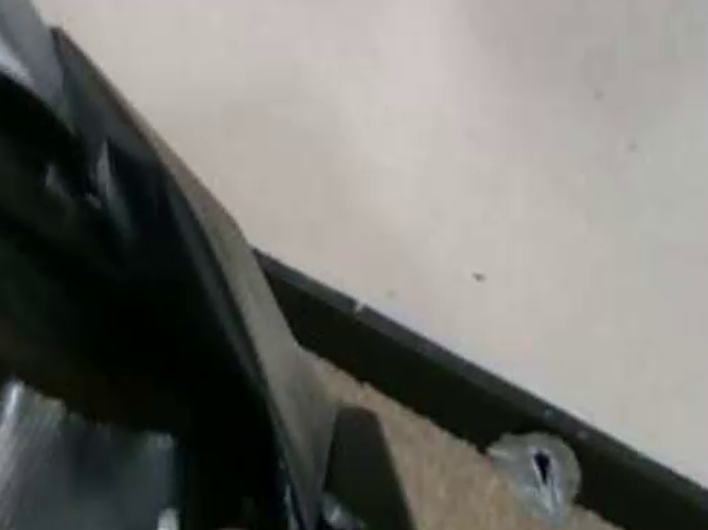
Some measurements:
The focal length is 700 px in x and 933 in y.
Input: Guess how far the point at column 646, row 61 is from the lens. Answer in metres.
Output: 0.348 metres
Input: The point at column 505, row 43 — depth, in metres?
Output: 0.366 metres
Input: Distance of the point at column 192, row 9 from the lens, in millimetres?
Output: 418 millimetres
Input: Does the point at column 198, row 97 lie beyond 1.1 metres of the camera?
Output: no
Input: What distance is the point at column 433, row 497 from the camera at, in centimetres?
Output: 50.0 centimetres
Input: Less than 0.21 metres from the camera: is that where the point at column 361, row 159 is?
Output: no
